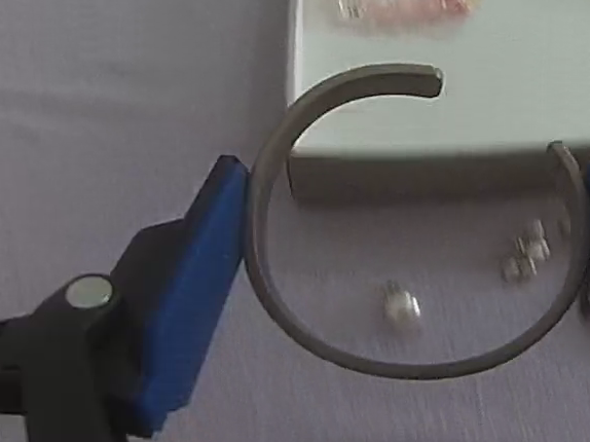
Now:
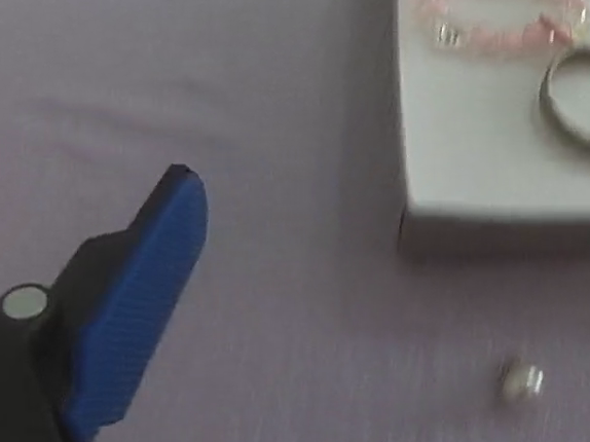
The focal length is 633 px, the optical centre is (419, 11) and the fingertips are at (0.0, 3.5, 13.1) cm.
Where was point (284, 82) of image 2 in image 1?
[199, 61]
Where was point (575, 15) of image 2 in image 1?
out of view
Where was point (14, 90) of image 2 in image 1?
out of view
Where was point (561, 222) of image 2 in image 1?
[439, 159]
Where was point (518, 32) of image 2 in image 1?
[412, 2]
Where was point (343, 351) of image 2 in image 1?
[247, 285]
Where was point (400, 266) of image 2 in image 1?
[297, 213]
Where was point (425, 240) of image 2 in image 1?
[312, 183]
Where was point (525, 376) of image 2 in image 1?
[403, 298]
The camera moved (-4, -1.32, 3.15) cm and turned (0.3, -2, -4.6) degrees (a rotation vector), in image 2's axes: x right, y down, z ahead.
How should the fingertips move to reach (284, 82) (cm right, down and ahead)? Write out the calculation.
Match in image 1: (199, 61)
Lens distortion: too large to triangulate
Depth by eye ≈ 27.4 cm
Right of the camera ≈ -6.0 cm
Down from the camera ≈ 3.2 cm
Offset = (right, down, depth) − fingertips = (-6.0, 3.2, 27.4) − (0.0, 3.5, 13.1) = (-6.0, -0.3, 14.3) cm
Between the fingers? no
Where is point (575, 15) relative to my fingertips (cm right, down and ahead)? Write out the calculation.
Match in image 1: out of view, so can't triangulate
Depth by eye ≈ 31.8 cm
Right of the camera ≈ 8.0 cm
Down from the camera ≈ 0.2 cm
Offset = (right, down, depth) − fingertips = (8.0, 0.2, 31.8) − (0.0, 3.5, 13.1) = (8.0, -3.3, 18.7) cm
Between the fingers? no
